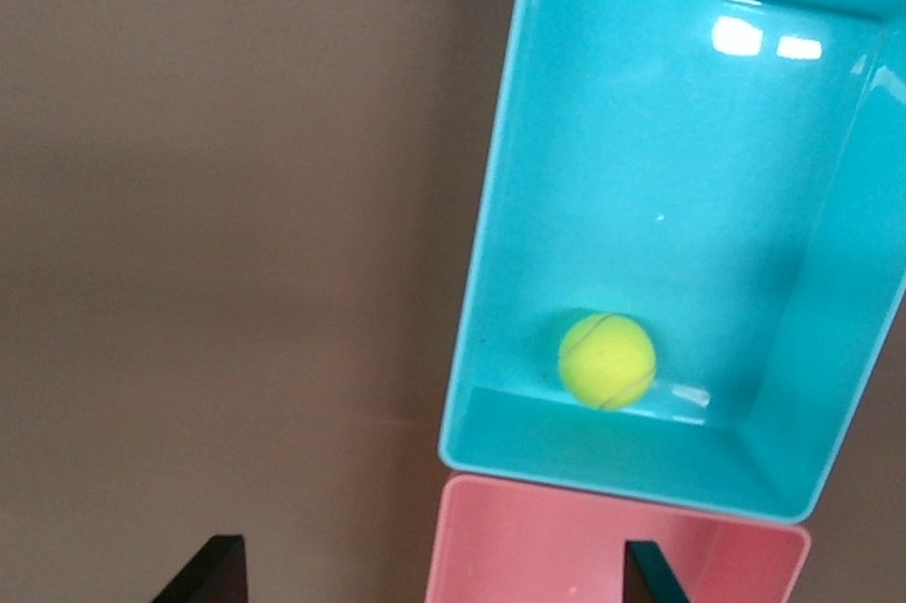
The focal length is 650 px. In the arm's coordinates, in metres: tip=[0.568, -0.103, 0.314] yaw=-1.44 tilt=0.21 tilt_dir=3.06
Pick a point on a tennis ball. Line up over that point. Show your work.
Tennis ball: pixel (605, 351)
Going straight down, the gripper lands at: (475, 309)
Error right in the image ≈ 0.083 m
Error up in the image ≈ -0.044 m
Image right, in the arm's axes = (cos(yaw), sin(yaw)) = (cos(-1.44), sin(-1.44)) = (0.130, -0.991)
Image up, in the arm's axes = (-sin(yaw), cos(yaw)) = (0.991, 0.130)
Move = error right × image right + error up × image up = 0.083 × (0.130, -0.991) + (-0.044) × (0.991, 0.130) = (-0.033, -0.088) m
Goal = tip + move = (0.568, -0.103) + (-0.033, -0.088) = (0.535, -0.191) m
Length of the move = √((-0.033)² + (-0.088)²) = 0.094 m
Lined up before the move (within 0.02 m)? 0.094 ≥ 0.02, so no
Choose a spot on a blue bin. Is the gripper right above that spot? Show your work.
Blue bin: pixel (738, 108)
Going straight down, the gripper lands at: (475, 309)
Error right in the image ≈ 0.170 m
Error up in the image ≈ 0.106 m
Image right, in the arm's axes = (cos(yaw), sin(yaw)) = (cos(-1.44), sin(-1.44)) = (0.130, -0.991)
Image up, in the arm's axes = (-sin(yaw), cos(yaw)) = (0.991, 0.130)
Move = error right × image right + error up × image up = 0.170 × (0.130, -0.991) + 0.106 × (0.991, 0.130) = (0.127, -0.155) m
Goal = tip + move = (0.568, -0.103) + (0.127, -0.155) = (0.695, -0.258) m
Length of the move = √(0.127² + (-0.155)²) = 0.200 m
Lined up (within 0.02 m)? 0.200 ≥ 0.02, so no
